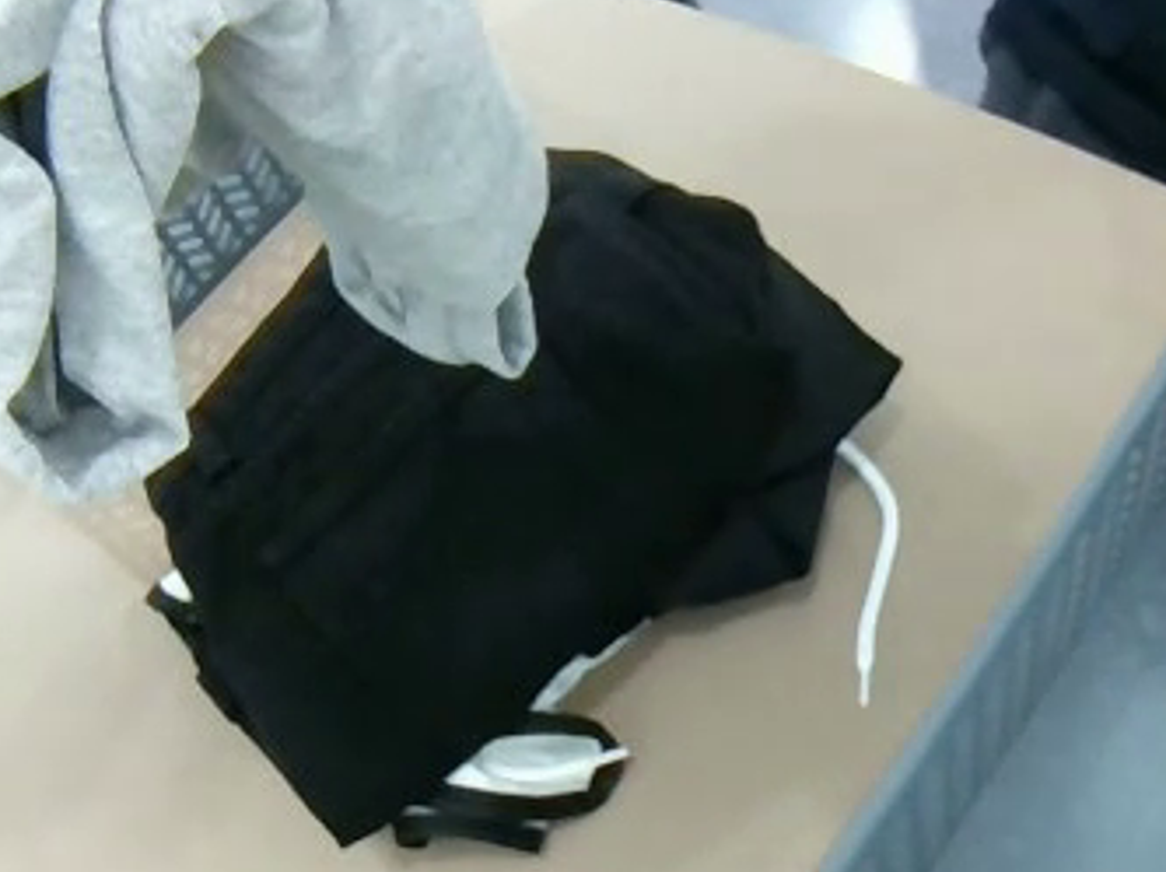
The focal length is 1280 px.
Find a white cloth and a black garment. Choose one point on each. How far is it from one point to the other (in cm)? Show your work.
White cloth: at (190, 15), depth ≈ 19.3 cm
Black garment: at (407, 534), depth ≈ 43.0 cm
Offset in the image plane ≈ 8.0 cm
Depth offset = 43.0 - 19.3 = 23.7 cm
Distance = √(offset in the image plane² + depth offset²) = √(8.0² + 23.7²) = 25.0 cm
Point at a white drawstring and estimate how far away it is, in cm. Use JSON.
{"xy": [852, 457], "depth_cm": 50.9}
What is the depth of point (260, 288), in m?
0.592
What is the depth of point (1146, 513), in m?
0.453
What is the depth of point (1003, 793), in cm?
44.7
